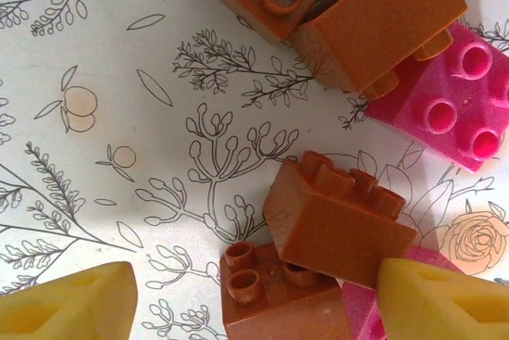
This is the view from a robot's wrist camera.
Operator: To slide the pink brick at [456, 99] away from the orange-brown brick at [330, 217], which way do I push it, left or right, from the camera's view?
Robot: right
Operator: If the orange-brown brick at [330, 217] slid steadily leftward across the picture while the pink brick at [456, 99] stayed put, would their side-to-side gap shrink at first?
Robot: no
